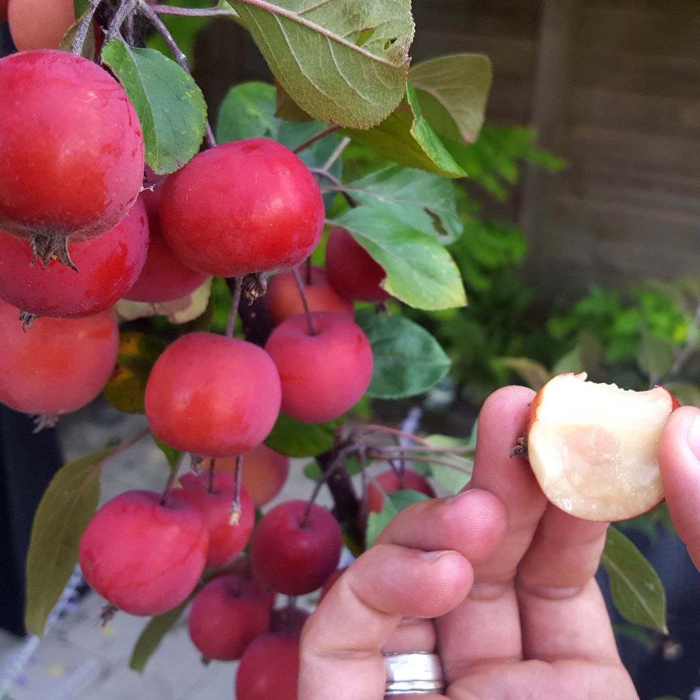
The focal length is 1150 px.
Which of these is closer to the viewer: the crab apple at pixel (243, 210) or the green leaf at pixel (59, 533)?
Answer: Pretty sure it's the crab apple.
Tell me the distance between the camera and the bitten crab apple at pixel (598, 446).
Answer: Around 33.7 cm.
What's the depth of the silver ring at pixel (413, 674) in this frame?
Answer: Maybe 35.4 cm.
Is point (565, 467) further away from the camera than point (284, 427)? Return a boolean.
Answer: False
For this image, determine the depth of point (232, 392).
Answer: Depth: 30.0 cm.
Judging from the image, how far is the silver ring at pixel (413, 674) from the green leaf at pixel (59, 533)?
Answer: About 12.3 cm, straight-line.
Can you estimate how far the crab apple at pixel (243, 210) is from point (250, 148)?
Answer: It comes to 1.6 cm.
